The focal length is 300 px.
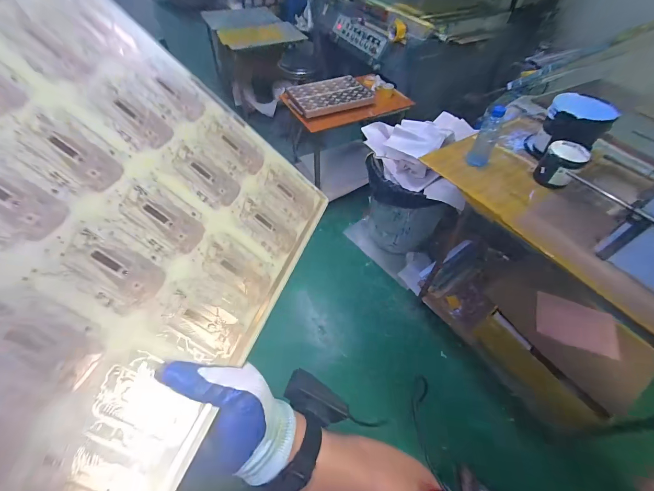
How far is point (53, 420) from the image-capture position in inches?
7.43

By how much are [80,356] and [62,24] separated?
0.288 metres

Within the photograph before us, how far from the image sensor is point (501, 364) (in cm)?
126.4

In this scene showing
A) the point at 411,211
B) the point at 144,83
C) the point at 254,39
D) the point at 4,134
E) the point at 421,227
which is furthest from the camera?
the point at 254,39

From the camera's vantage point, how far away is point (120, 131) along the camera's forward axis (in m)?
0.270

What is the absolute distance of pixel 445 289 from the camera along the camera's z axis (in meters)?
1.540

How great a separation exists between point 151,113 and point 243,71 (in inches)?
97.51

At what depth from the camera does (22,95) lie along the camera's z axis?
0.232 meters

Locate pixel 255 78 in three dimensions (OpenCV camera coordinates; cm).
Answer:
(-57.8, -134.6, 243.7)

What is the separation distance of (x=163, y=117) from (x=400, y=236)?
1516 mm

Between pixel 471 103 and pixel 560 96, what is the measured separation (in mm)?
666

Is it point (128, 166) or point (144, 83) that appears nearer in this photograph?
point (128, 166)

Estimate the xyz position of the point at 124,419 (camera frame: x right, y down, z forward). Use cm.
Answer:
(-14.2, 12.1, 21.2)

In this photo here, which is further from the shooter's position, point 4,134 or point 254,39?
point 254,39

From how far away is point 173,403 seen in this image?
0.232 meters

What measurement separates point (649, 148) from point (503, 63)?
1289mm

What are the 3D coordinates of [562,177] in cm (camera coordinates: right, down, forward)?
(74.7, -21.8, 97.2)

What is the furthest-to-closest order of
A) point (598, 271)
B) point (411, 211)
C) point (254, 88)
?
point (254, 88) > point (411, 211) > point (598, 271)

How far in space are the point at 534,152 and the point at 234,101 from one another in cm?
226.0

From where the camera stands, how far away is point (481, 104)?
1626 mm

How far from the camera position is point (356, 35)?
1932 millimetres

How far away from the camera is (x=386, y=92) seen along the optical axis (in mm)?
1694
